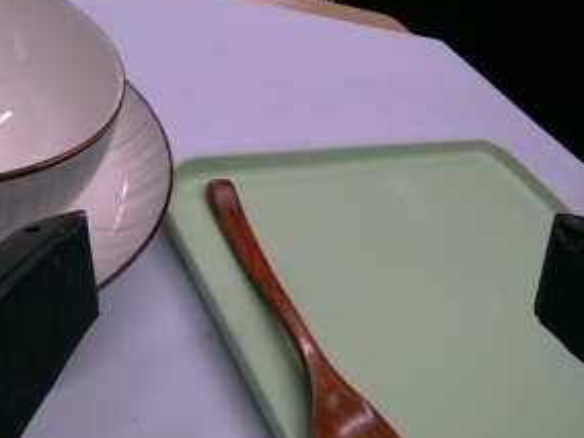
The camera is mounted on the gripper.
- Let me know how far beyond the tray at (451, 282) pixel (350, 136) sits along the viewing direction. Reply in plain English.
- The difference in camera distance, pixel (350, 136) minus the tray at (451, 282), is 75 mm.
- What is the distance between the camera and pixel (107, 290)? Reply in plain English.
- Pixel (107, 290) appears at a camera distance of 178 mm.
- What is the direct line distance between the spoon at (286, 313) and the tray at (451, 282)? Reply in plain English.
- The distance separating the spoon at (286, 313) and the tray at (451, 282) is roughly 134 mm.
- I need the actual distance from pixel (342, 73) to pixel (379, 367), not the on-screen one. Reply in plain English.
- In the real scene, pixel (342, 73) and pixel (379, 367) are separated by 310 mm, point to point.
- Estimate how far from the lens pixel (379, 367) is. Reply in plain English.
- Seen from the camera, pixel (379, 367) lies at a depth of 213 mm.
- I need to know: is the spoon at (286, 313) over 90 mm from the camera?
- Yes
